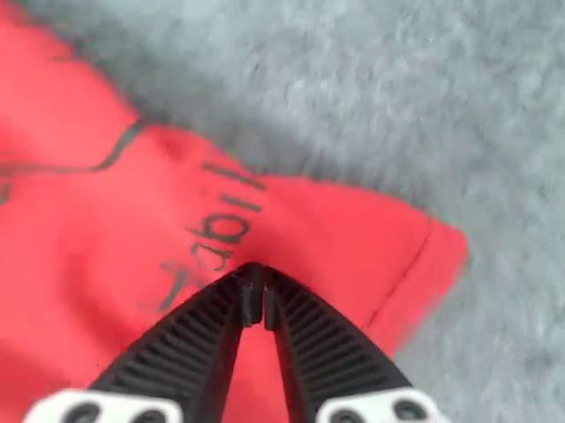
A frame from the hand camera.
depth of the red fabric seen at 107,237 Answer: Approximately 126 mm
Report the depth value at the point at 372,143. Answer: Approximately 133 mm
What's the z-distance of the point at 386,61 from the camera? Answer: Approximately 127 mm
How far off is the point at 168,173 from whoever took this picture? Answer: Approximately 120 mm
What distance separates the point at 168,173 from the red fabric seen at 107,237? Answer: Approximately 29 mm
For this image, is the point at 263,92 less than 200 mm away from the camera? Answer: Yes
Find the distance between the point at 164,129 and the camera. Answer: Approximately 121 mm
